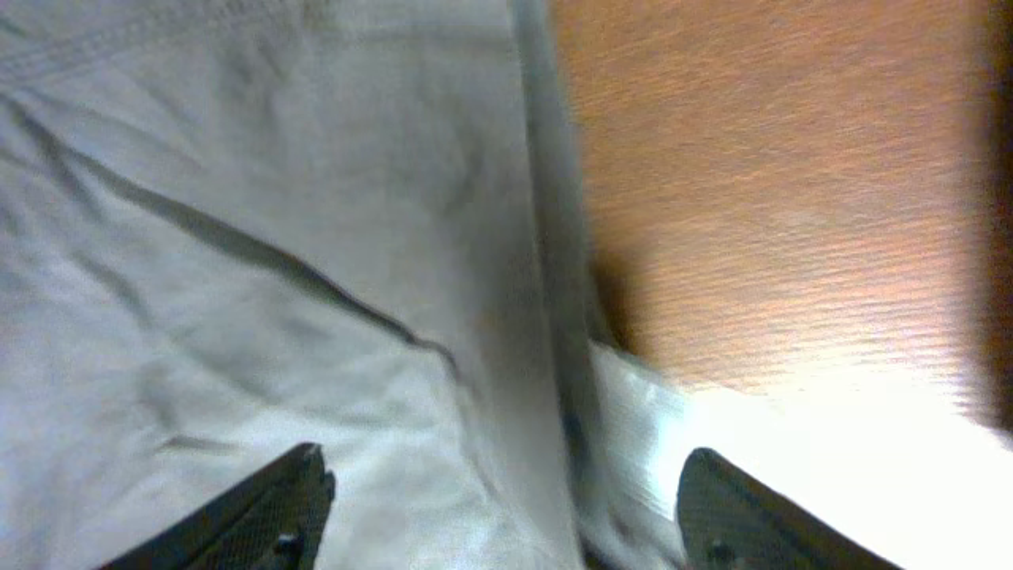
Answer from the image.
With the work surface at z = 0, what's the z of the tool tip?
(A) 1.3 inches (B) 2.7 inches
B
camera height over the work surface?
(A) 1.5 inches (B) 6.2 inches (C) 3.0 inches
B
